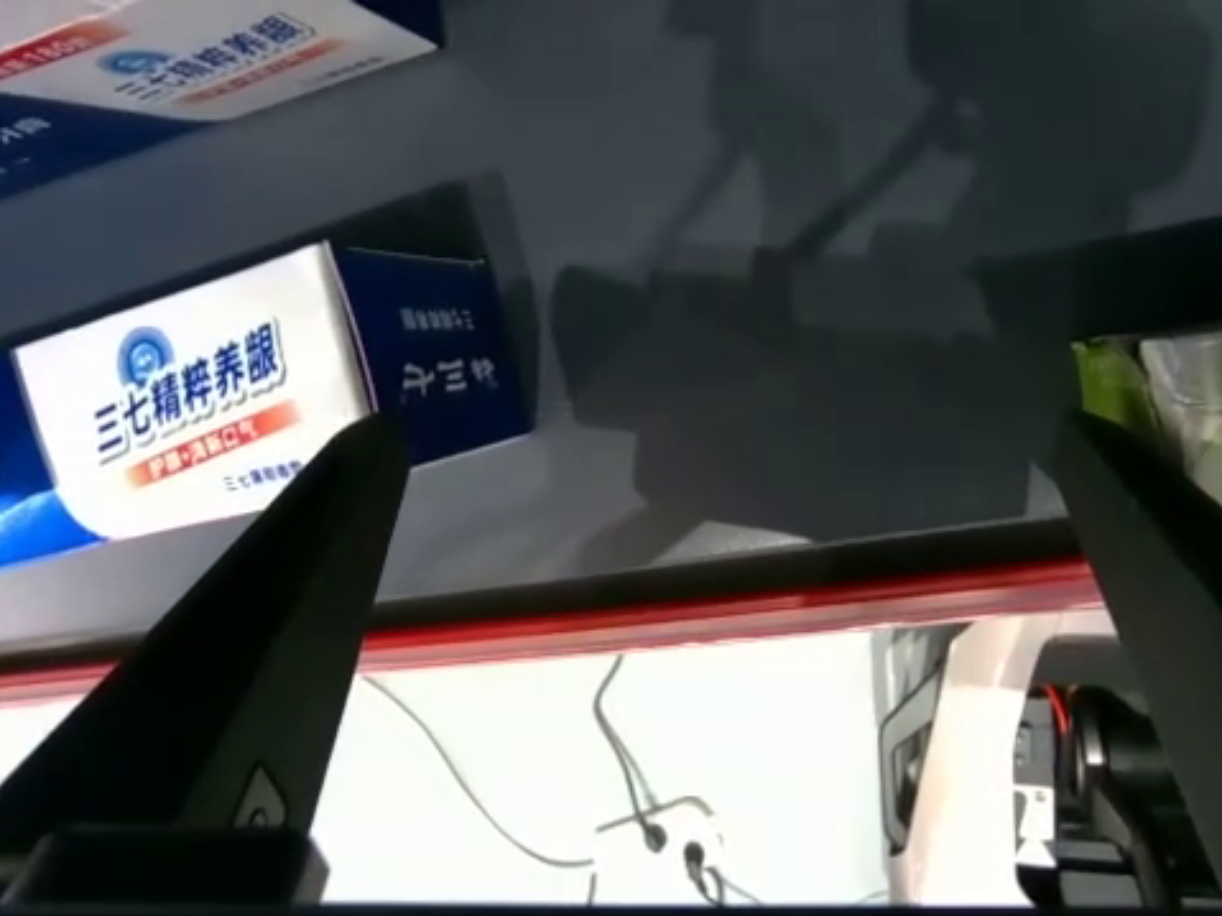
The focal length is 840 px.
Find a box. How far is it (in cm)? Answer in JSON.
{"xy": [121, 432], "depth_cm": 14.6}
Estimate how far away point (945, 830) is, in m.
0.847
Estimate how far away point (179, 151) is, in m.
0.202
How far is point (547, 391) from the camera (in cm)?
18.9
